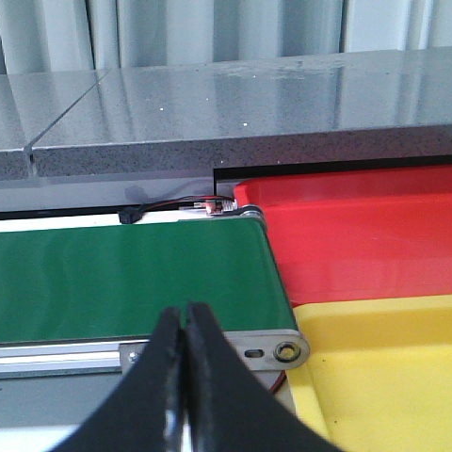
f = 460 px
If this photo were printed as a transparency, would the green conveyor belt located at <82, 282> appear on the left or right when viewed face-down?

right

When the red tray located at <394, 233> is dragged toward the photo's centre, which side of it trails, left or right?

right

